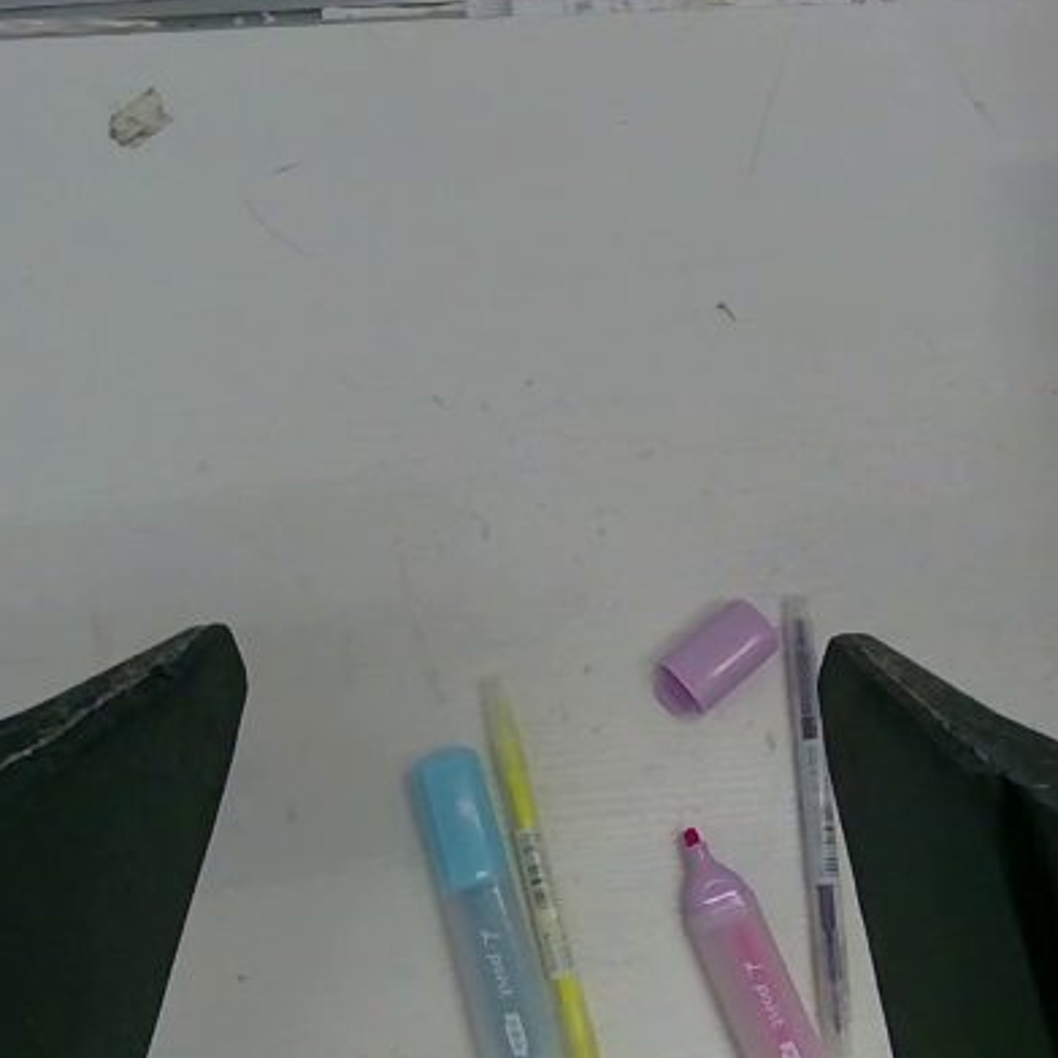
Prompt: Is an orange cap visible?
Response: No

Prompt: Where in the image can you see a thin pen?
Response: x=810, y=810

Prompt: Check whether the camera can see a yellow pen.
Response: Yes

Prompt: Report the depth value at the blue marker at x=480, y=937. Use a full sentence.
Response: The estimated depth of the blue marker at x=480, y=937 from the camera is 33.6 centimetres.

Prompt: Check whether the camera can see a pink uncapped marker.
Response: Yes

